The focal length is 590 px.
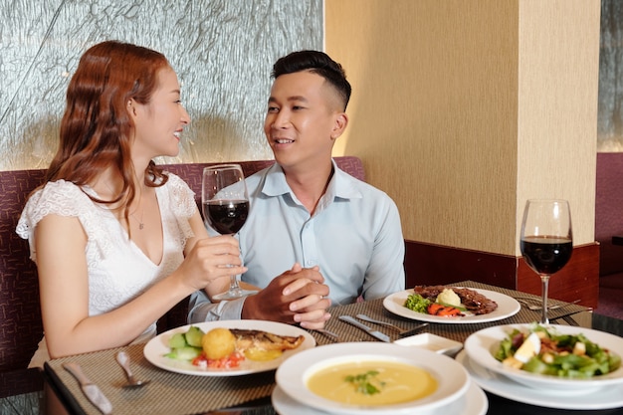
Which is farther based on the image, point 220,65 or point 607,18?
point 607,18

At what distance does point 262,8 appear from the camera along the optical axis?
9.43 feet

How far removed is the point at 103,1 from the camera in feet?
7.95

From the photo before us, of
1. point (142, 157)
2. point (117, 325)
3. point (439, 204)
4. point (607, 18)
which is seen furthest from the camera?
point (607, 18)

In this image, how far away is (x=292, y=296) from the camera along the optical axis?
140 cm

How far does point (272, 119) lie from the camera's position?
6.93 feet

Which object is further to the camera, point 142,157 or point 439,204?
point 439,204

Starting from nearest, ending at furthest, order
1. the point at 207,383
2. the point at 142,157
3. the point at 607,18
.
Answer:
the point at 207,383 < the point at 142,157 < the point at 607,18

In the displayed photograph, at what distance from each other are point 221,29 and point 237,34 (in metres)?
0.09

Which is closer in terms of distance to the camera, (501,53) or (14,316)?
(14,316)

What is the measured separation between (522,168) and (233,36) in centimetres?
144

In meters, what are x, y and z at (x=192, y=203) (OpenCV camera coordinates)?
(-0.39, -0.01, 1.96)

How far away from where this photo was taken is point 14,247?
1.95 m

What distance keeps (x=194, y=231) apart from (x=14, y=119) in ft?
3.00

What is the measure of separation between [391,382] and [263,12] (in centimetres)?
237

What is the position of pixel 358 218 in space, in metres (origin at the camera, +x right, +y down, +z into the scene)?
(0.17, 0.04, 2.11)

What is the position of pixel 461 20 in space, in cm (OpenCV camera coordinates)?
(63, -79, 251)

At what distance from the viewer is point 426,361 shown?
0.92m

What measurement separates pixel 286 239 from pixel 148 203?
490 mm

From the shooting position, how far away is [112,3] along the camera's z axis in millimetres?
2443

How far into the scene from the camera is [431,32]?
2662 mm

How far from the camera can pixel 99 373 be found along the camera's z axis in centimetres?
104

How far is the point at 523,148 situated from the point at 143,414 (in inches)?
73.7
